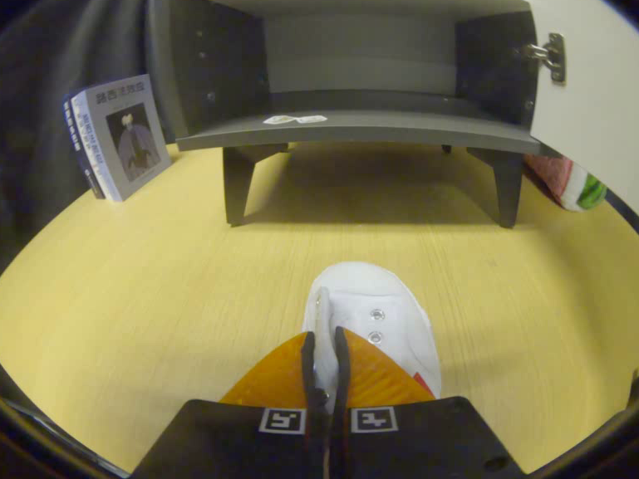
Depth to point <528, 139>, please. (Unit: inches) No need to be exact. -> 7 inches
Depth to the wooden floor located at <140, 295>, please. (Unit: inches) No need to be exact. -> 9 inches
At what distance from the camera does the white shoe located at <384, 320> appear (inches)? No need to be exact. -> 6 inches
Need the farther of point <476, 98> and the cabinet located at <362, 61> from the camera. -> the cabinet located at <362, 61>
At what distance from the camera does point <194, 254> appear (inches)? No need to be exact. -> 11 inches
